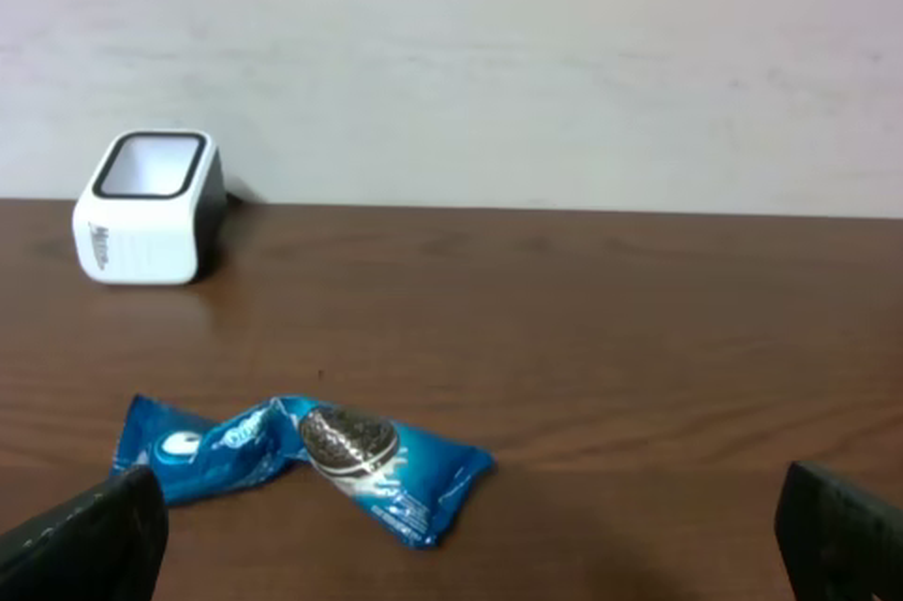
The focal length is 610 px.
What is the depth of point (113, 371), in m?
0.38
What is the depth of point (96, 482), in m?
0.30
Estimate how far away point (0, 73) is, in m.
0.53
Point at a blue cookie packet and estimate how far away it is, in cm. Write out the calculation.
Position in the image: (208, 455)
Edge pixels: (116, 447), (296, 458)
Size in the image = √((296 - 116)² + (458 - 447)²) = 180 px
Actual size ≈ 8.2 cm
Depth = focal length × actual size / size in the image = 610 × 8.2 / 180 = 27.8 cm
